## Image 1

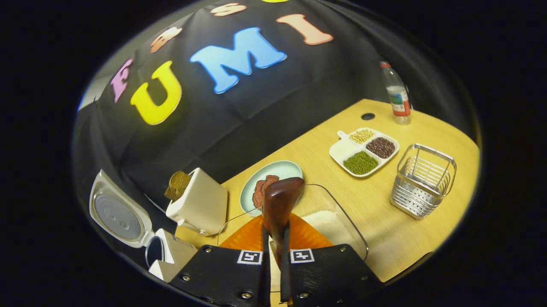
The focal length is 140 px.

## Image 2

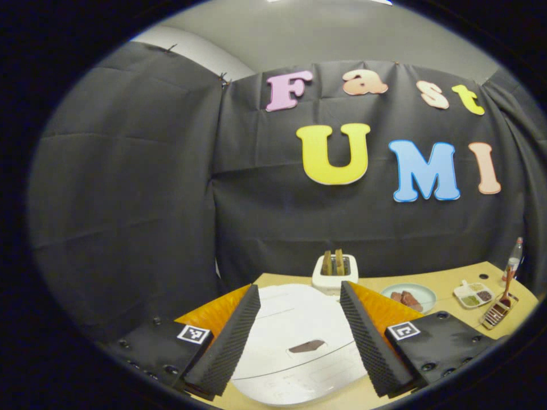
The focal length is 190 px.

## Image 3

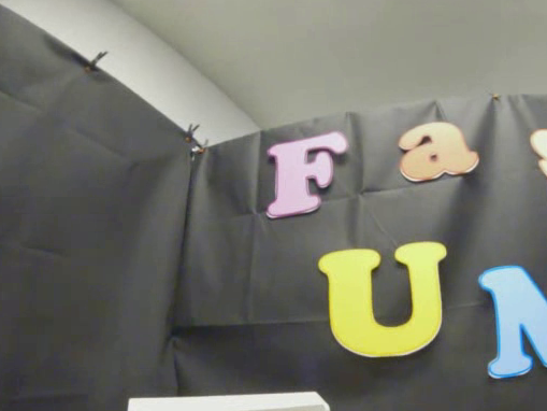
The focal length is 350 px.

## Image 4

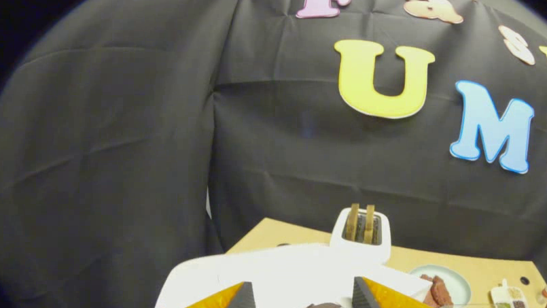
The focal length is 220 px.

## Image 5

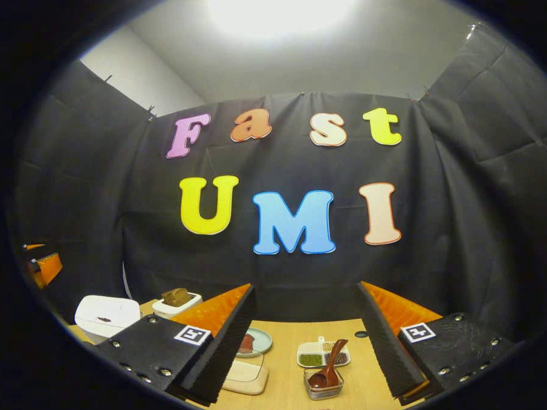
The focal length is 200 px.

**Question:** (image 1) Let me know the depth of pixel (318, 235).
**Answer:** That's 8.5cm.

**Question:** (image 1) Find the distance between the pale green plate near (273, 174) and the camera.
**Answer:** Its depth is about 43.6cm.

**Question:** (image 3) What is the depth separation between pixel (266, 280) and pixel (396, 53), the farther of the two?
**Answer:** Pixel (396, 53) is farther by 127.6cm.

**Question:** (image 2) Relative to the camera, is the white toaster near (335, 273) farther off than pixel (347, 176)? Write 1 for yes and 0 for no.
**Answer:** 0

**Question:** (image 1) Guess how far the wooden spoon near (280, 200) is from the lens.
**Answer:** The wooden spoon near (280, 200) sits about 8.2cm away.

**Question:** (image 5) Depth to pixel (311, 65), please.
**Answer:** About 173.3cm from the camera.

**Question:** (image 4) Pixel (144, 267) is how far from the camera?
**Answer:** Around 70.1cm.

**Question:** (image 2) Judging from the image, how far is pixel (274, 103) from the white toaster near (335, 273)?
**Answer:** That's roughly 106.6cm.

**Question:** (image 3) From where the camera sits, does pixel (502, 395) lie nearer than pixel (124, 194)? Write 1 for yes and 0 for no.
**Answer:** 1

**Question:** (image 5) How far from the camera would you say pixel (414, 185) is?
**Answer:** Somewhere near 74.8cm.

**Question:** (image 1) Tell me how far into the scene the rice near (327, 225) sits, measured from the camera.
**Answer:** The camera is 22.1cm from the rice near (327, 225).

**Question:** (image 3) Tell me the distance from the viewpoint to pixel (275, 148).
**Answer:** 137.7cm from the camera.

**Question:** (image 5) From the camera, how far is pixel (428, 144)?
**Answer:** It's roughly 74.3cm from the lens.

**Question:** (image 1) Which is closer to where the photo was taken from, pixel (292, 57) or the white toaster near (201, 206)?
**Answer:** That would be the white toaster near (201, 206).

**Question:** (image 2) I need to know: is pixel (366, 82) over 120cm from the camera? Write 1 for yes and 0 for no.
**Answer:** 0

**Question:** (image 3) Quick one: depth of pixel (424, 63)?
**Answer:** 234.4cm from the camera.

